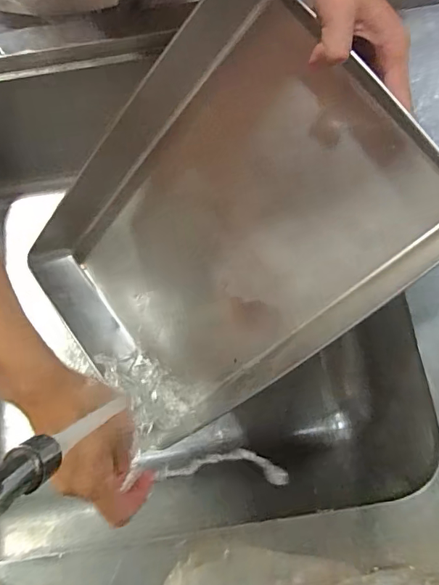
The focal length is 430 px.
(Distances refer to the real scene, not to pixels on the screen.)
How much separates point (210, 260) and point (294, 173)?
0.136m

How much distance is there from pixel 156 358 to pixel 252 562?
247 mm

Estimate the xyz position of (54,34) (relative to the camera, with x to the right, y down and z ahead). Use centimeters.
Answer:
(-19.1, -30.1, 46.6)

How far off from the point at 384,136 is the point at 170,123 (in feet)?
0.751

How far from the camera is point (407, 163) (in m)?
0.337

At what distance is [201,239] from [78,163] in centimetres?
42.8

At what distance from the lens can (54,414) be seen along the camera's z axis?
1.139 feet

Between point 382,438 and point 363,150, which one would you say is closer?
point 363,150

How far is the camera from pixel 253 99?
0.396m

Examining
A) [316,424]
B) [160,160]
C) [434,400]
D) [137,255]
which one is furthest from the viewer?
[316,424]

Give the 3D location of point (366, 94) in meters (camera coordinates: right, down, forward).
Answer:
(0.123, -0.168, 0.335)

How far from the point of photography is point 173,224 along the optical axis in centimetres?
48.8

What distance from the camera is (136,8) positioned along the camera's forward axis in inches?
19.41

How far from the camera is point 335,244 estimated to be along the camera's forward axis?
15.52 inches

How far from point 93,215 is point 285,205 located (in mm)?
259

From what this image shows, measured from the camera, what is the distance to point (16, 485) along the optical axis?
0.226 m

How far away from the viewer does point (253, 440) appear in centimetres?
66.5

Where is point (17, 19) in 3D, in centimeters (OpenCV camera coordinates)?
(-25.8, -35.0, 51.1)

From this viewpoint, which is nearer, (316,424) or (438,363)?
(438,363)

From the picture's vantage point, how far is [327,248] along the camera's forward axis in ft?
1.309

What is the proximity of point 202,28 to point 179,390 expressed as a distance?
41.4 centimetres

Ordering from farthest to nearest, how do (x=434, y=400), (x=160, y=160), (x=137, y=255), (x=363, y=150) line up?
(x=137, y=255) → (x=160, y=160) → (x=434, y=400) → (x=363, y=150)
